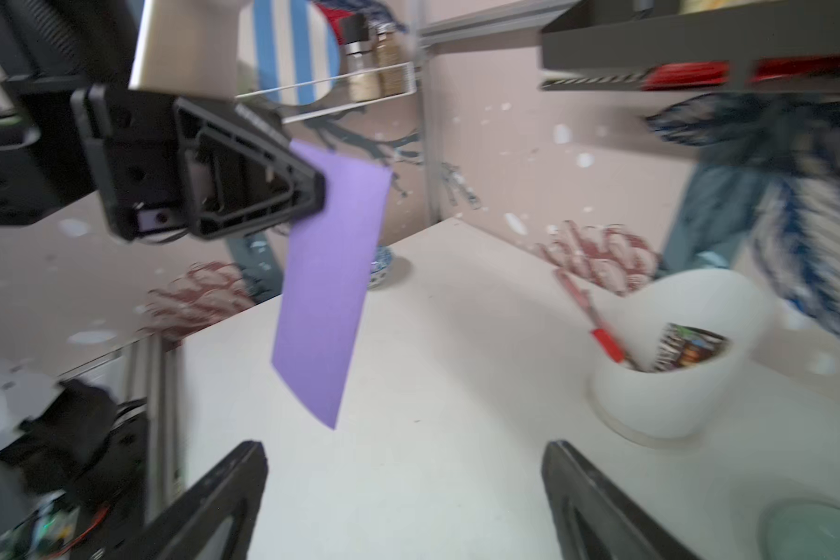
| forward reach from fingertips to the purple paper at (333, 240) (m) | 0.069 |
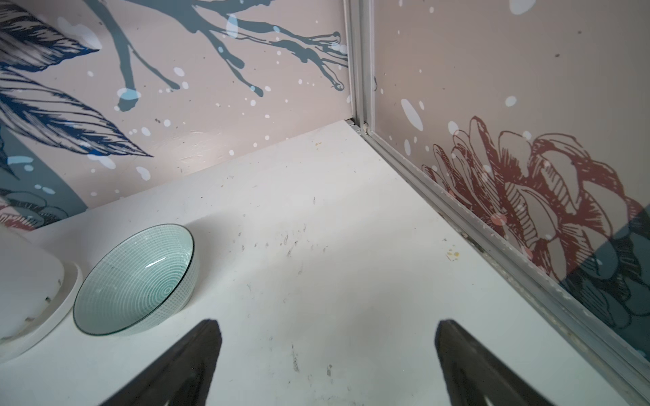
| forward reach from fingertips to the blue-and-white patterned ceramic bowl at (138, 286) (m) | 0.128 |
